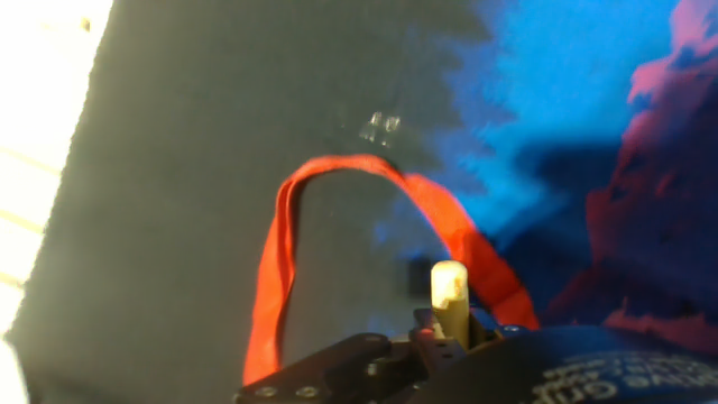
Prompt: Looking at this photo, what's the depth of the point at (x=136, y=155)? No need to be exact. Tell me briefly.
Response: Roughly 357 mm from the viewpoint.

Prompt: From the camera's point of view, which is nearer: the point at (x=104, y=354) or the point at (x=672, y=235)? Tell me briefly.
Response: It looks like the point at (x=672, y=235) is nearer.

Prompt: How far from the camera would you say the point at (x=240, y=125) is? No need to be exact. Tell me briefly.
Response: That's 344 mm.

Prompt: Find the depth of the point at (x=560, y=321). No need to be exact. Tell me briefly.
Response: Somewhere near 330 mm.

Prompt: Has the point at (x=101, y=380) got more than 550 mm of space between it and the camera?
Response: No

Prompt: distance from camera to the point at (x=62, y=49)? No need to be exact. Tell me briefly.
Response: Maybe 356 mm.

